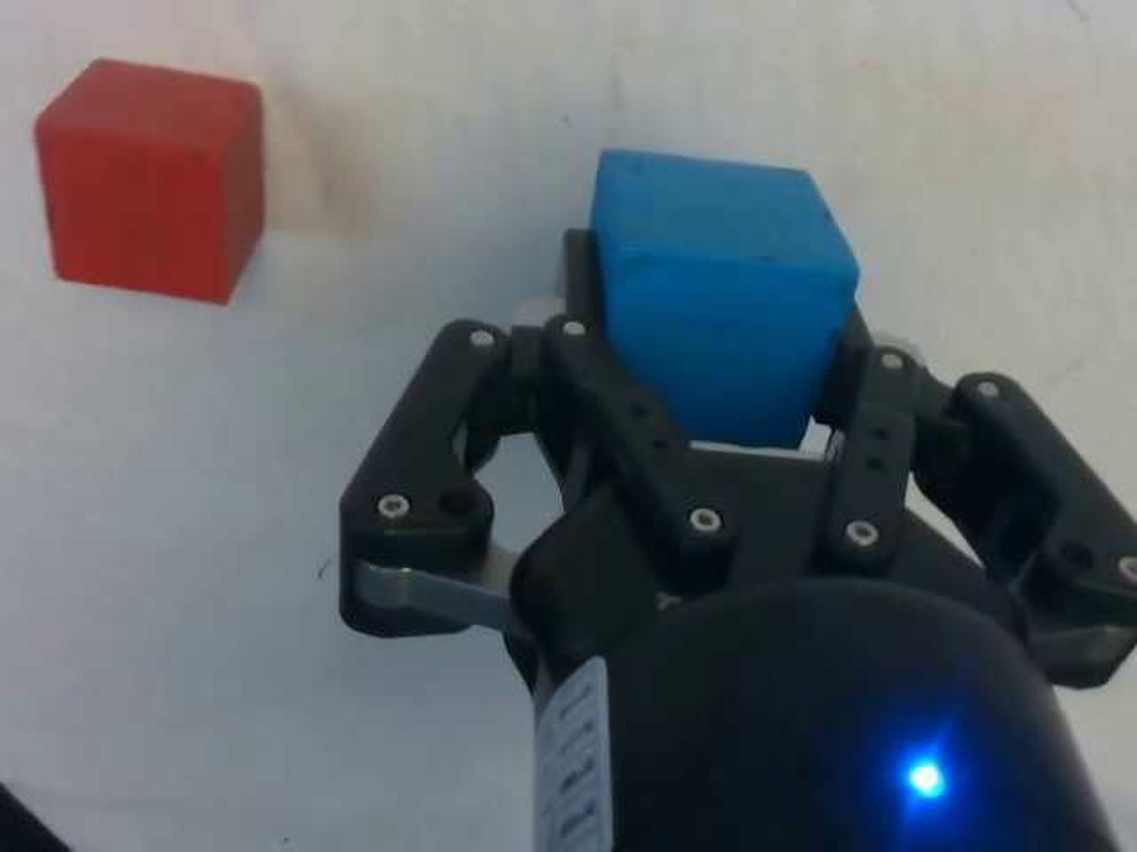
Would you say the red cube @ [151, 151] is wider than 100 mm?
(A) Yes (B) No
(B)
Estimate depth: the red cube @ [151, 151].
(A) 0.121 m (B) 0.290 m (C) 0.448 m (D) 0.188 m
(B)
